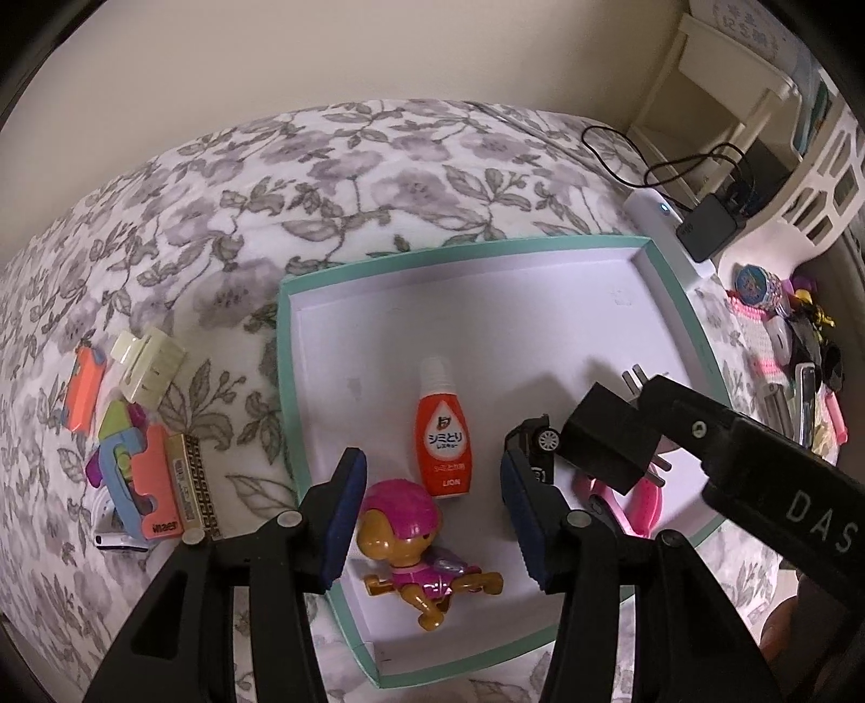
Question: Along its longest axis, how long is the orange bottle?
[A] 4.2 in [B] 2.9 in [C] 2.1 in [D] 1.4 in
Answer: B

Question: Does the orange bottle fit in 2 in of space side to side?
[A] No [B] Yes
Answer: B

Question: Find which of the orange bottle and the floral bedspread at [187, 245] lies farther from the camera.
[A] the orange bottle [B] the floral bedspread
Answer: B

